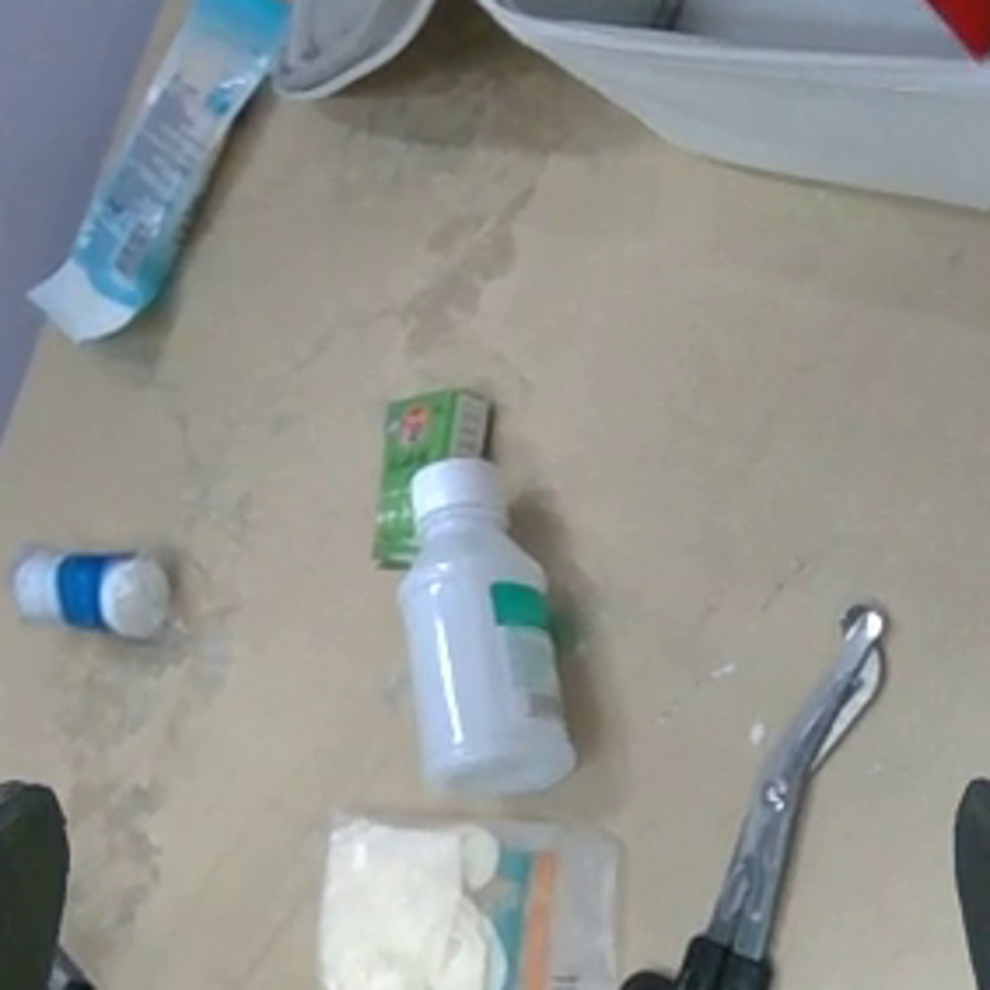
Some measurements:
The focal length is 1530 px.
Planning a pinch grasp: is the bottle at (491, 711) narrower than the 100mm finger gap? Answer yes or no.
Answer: Yes
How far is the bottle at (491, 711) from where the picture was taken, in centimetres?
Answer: It's about 43.5cm away.
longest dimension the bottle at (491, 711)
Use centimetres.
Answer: Probably 10.4cm.
